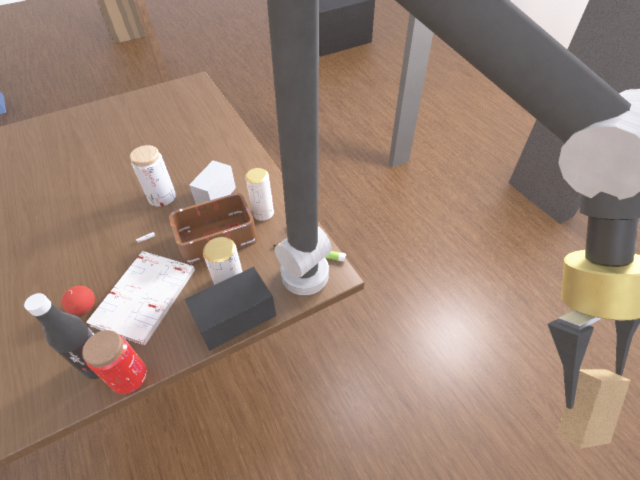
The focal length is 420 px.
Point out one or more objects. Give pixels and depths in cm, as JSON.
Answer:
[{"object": "jar", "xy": [114, 361], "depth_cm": 70.3}, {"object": "can", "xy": [221, 259], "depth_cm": 83.1}]

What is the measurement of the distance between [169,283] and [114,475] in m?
0.876

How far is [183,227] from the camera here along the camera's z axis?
1025mm

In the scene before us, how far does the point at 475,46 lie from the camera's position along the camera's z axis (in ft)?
1.316

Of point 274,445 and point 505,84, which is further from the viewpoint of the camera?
point 274,445

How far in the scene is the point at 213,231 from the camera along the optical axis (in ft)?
3.402

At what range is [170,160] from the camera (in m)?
1.220

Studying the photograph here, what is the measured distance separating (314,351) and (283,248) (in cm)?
90.9

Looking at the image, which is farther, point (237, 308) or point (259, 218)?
point (259, 218)

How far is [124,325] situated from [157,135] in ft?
2.205

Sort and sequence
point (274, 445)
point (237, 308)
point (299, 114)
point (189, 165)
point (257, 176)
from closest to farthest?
point (299, 114) < point (237, 308) < point (257, 176) < point (189, 165) < point (274, 445)

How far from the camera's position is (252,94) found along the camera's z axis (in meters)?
2.836

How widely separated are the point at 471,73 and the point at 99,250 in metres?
2.805

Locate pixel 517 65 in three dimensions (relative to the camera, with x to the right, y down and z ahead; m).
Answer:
(0.186, -0.164, 0.395)

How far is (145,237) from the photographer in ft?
3.344

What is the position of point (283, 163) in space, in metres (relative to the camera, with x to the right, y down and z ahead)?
(-0.058, -0.122, 0.671)

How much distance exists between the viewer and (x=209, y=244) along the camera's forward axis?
0.856 meters

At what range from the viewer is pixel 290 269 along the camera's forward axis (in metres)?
0.870
